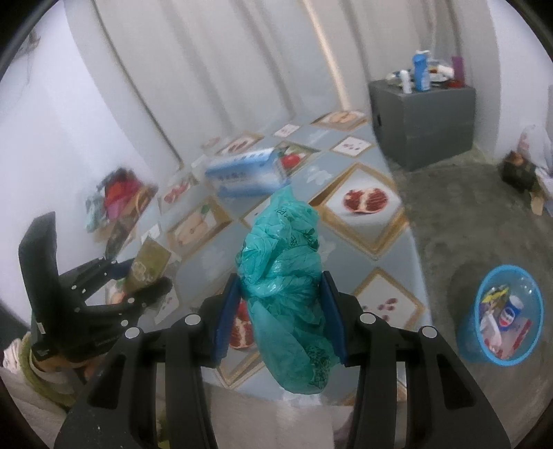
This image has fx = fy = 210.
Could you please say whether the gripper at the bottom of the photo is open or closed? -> Partly closed, around a teal item
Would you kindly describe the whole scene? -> A black gripper in the foreground holds a crumpled teal item over a long table with a decorative covering, on which a blue and white item is lying. Another black robotic gripper is at the left, near a pale curtain or wall. On the right are a grey box-like cabinet with bottles on top and a round blue container on the grey floor holding several items.
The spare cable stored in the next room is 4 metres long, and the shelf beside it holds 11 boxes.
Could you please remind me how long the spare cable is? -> 4 metres
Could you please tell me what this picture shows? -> A black gripper is holding a crumpled teal item above a table with a patterned covering, with another robotic gripper visible on the left.
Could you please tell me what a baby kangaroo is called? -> A joey
How much farther than the crumpled teal plastic bag located at [283, 287] is the grey cabinet located at [425, 117] from the camera? -> 53.7 centimetres
